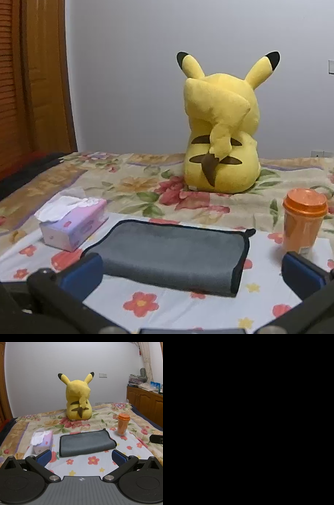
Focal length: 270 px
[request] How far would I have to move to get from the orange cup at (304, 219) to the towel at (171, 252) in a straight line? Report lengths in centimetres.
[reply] 26 centimetres
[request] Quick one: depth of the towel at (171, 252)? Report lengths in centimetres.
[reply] 51 centimetres
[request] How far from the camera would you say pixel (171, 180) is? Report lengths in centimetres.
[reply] 94 centimetres
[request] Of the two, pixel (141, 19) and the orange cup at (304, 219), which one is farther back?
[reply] pixel (141, 19)
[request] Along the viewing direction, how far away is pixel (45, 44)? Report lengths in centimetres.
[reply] 175 centimetres
